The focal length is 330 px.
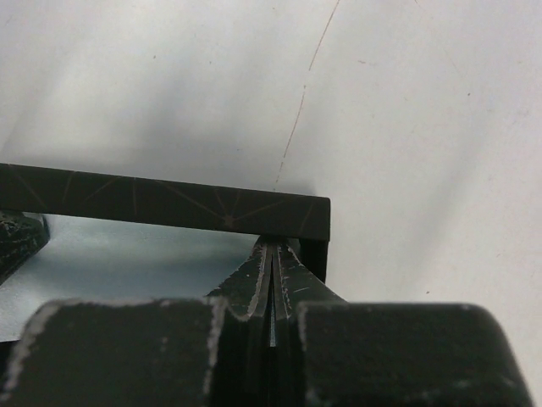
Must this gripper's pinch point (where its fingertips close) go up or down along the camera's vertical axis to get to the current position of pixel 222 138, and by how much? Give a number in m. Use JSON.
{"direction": "up", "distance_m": 0.049}

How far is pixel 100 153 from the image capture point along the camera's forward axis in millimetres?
158

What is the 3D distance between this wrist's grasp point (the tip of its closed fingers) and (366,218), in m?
0.045

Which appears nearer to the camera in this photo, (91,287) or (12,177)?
(12,177)

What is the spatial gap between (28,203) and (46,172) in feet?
0.045

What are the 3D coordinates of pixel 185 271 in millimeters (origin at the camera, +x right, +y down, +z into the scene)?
(-41, 30, 152)

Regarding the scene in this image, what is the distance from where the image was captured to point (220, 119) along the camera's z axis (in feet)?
0.523

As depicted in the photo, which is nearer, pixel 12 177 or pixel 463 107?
pixel 12 177

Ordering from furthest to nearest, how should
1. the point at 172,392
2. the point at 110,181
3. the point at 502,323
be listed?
the point at 502,323
the point at 110,181
the point at 172,392

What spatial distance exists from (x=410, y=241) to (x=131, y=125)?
0.143m

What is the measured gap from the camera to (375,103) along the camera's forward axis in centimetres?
16.0

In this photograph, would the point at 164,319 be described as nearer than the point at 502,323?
Yes

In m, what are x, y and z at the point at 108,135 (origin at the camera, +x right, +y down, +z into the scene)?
(-0.080, -0.034, 0.159)

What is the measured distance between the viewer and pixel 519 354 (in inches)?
5.85

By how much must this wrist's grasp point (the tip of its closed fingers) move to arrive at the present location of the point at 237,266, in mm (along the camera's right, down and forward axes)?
(-16, 11, 1)

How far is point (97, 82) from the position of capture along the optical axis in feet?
0.529

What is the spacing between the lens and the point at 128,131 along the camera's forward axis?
0.159 metres

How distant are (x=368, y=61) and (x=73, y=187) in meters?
0.144

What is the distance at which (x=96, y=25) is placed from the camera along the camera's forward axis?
16.4 cm

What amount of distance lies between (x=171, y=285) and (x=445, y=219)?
0.430ft

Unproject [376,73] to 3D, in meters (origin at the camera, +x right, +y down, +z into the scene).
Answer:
(0.050, -0.065, 0.161)

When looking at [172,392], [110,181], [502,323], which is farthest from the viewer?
[502,323]

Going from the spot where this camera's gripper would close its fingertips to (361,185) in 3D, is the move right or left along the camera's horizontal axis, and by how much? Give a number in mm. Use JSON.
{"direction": "right", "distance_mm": 42}

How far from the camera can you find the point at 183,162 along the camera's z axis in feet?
0.516

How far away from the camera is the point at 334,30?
0.536ft

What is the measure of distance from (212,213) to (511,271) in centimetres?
13.9

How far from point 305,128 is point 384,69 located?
5.0cm
